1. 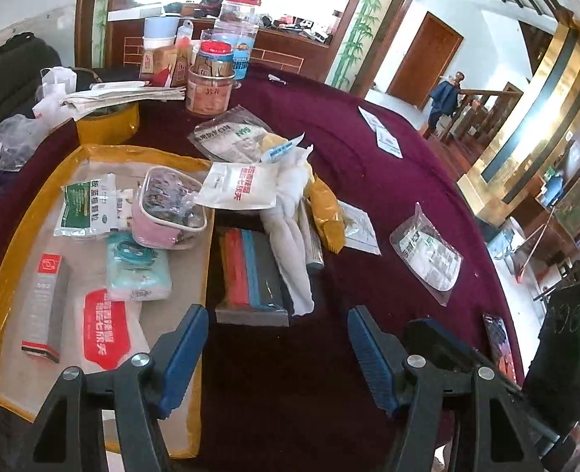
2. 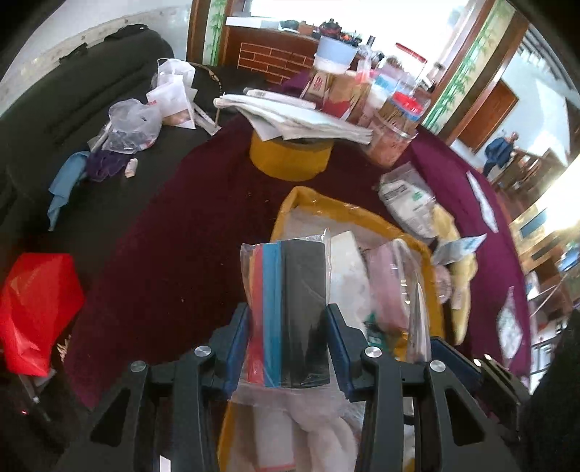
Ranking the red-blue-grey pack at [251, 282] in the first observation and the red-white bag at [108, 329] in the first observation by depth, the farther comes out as the red-blue-grey pack.
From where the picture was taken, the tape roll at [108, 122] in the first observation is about 28 cm away.
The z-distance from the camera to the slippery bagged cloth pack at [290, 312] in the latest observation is 11 cm.
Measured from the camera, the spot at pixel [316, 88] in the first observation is 68 cm away.
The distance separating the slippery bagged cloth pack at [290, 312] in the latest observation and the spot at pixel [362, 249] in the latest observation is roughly 15 cm.
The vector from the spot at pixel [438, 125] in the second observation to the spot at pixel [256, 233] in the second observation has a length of 153 cm.
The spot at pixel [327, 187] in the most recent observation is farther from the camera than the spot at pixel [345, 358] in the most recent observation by 21 cm.
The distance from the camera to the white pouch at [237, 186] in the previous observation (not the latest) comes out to 25 cm.
